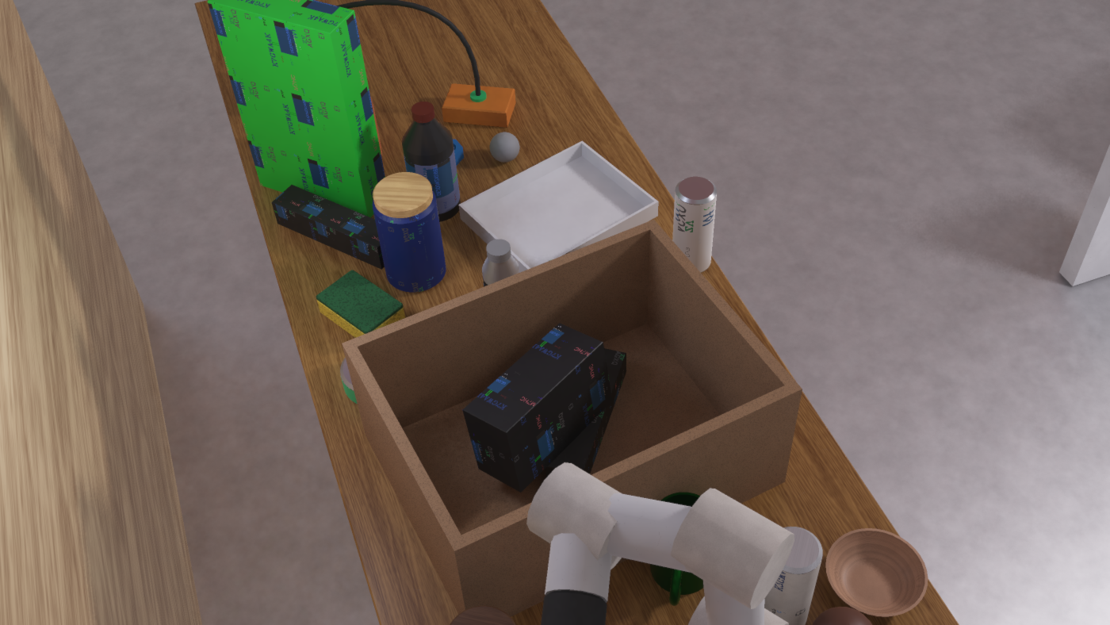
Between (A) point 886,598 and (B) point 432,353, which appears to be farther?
(B) point 432,353

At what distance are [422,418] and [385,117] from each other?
60.6 centimetres

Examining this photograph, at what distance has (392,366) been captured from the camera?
1.341 m

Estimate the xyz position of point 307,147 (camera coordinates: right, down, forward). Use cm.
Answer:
(-34.3, -22.9, 162.8)

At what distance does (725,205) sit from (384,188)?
1323 mm

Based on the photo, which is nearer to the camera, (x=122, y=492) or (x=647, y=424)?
(x=647, y=424)

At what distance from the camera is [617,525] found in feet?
3.194

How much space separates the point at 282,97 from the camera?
5.175 ft

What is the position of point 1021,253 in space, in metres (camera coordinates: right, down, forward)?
(1.005, -0.127, 2.535)

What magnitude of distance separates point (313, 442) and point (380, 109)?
0.724 metres

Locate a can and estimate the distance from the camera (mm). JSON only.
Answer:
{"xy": [694, 220], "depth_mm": 1507}

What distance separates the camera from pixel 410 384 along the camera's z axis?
4.519 feet

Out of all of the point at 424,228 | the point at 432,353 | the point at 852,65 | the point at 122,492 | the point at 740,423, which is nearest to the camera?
the point at 740,423

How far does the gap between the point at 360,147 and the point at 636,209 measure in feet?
1.294

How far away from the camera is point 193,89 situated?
119.87 inches

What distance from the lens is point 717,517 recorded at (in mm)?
931

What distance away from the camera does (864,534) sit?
1.276 metres

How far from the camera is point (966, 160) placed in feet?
9.010
